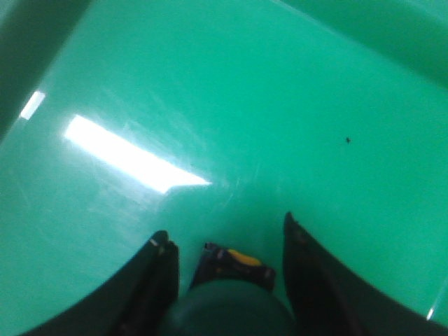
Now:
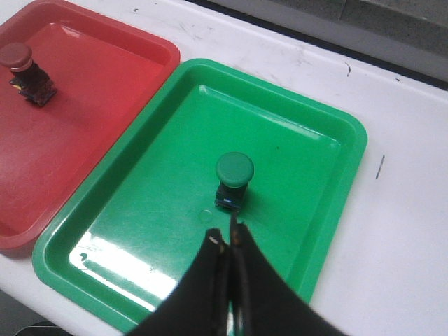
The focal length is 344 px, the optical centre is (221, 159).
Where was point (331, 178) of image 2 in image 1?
out of view
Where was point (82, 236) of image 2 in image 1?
out of view
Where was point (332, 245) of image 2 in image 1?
out of view
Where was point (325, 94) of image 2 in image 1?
out of view
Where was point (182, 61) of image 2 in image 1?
out of view
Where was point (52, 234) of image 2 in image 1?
out of view
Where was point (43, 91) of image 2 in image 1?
out of view
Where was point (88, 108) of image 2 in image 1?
out of view
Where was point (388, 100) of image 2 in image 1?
out of view
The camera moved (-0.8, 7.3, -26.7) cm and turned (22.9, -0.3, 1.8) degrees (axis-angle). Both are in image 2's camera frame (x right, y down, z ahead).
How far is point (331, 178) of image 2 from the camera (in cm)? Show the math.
Same point in image 1: out of view, so can't triangulate
Estimated depth ≈ 40.8 cm
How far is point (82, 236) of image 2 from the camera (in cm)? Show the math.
Same point in image 1: out of view, so can't triangulate
Estimated depth ≈ 36.5 cm
